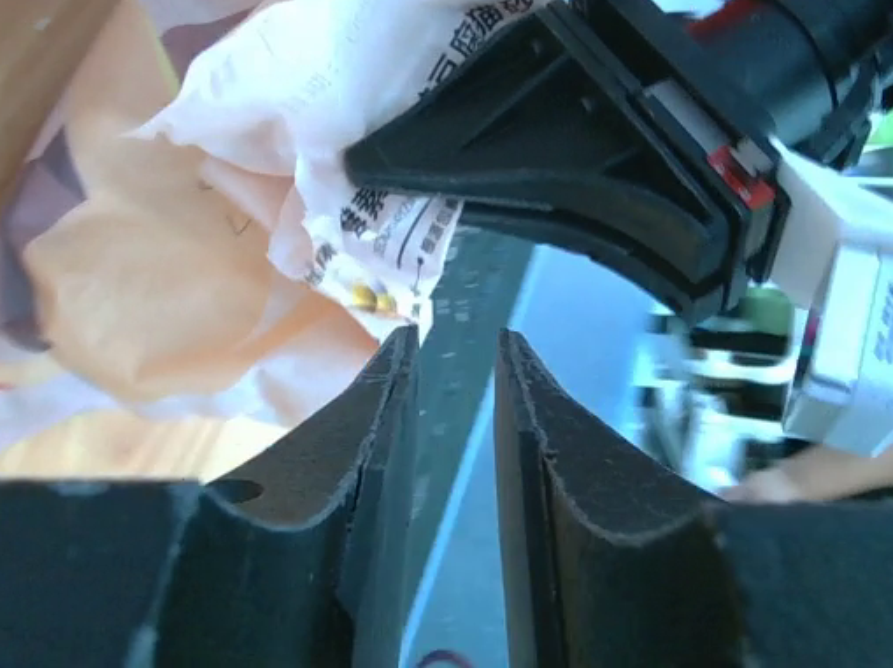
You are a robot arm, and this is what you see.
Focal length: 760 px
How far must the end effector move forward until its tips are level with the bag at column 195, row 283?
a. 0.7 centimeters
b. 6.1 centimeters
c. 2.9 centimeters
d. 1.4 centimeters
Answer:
b
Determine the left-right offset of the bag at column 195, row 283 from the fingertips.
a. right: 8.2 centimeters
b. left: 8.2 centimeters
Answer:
b
